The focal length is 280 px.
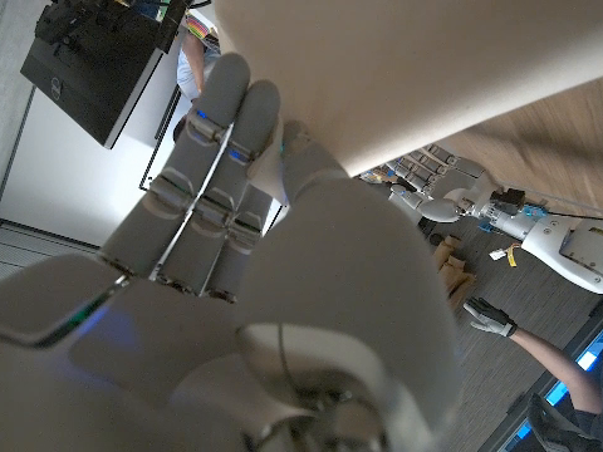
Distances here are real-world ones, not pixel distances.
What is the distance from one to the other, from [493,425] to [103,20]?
2534 mm

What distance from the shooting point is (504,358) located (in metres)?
1.78

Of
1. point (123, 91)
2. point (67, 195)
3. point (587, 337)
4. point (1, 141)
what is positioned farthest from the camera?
point (67, 195)

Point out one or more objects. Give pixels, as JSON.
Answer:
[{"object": "cloth", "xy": [476, 63]}]

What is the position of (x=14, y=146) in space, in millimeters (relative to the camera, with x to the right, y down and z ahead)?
(-1959, -504, 1691)

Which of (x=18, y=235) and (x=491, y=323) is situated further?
(x=18, y=235)

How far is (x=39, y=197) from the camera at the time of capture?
6.115ft

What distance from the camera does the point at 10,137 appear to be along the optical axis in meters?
1.57

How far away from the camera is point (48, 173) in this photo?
1.84m

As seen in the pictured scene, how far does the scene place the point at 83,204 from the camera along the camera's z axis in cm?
202.0

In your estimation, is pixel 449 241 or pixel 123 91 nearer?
pixel 123 91

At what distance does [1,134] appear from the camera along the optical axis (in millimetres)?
1438

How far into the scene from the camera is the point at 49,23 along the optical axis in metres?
0.69

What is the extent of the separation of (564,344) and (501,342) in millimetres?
290

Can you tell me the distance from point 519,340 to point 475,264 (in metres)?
0.86

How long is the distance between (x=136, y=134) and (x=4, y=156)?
2.630 ft

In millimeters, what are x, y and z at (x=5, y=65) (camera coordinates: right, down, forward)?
(-1438, -721, 1208)

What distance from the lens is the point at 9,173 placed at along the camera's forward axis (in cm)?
172.8
